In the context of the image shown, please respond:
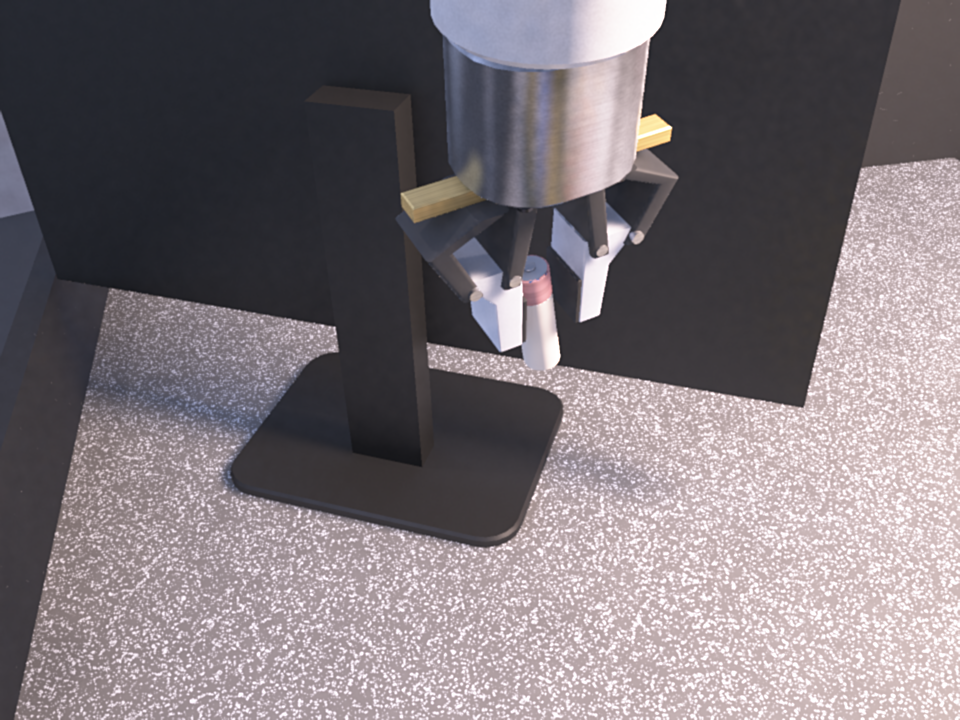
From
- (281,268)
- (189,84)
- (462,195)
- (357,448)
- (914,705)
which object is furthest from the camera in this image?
(357,448)

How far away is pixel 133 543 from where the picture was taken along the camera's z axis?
65.0 centimetres

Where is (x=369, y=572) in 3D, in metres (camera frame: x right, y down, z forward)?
(-0.073, 0.140, 0.625)

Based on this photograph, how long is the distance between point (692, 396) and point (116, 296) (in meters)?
0.54

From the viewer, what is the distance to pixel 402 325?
616mm

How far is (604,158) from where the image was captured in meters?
0.29

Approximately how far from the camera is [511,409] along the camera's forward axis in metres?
0.74

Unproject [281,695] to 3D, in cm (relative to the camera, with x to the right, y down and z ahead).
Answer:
(-11.5, 19.5, 55.3)

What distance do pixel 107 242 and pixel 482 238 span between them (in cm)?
45.5

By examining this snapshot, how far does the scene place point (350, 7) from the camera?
52.8 cm

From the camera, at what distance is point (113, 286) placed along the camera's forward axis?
71.7 centimetres

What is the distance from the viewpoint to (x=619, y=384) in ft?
2.55

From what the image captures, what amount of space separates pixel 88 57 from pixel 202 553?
330mm

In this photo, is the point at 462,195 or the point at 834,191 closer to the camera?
the point at 462,195

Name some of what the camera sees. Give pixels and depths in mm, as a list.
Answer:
- monitor (230, 219): 643 mm

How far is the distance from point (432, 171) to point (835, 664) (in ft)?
1.24

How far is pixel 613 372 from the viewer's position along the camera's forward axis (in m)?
0.62

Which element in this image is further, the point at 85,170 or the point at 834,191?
the point at 85,170
